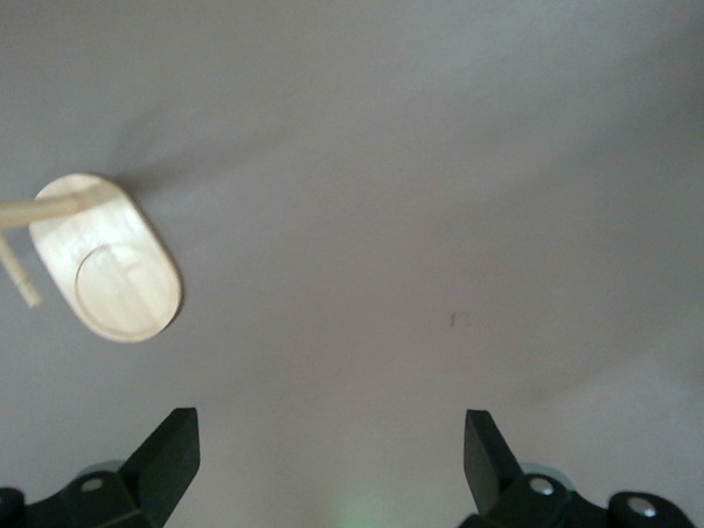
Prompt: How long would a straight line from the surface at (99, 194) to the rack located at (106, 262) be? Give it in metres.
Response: 0.083 m

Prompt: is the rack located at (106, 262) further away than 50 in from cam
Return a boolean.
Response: false

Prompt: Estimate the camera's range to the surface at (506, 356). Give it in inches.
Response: 24.3 in

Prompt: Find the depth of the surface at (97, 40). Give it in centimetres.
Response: 51.7 cm

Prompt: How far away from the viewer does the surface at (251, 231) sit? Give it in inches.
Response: 22.4 in

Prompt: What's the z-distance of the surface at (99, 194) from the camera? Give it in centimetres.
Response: 54.4 cm

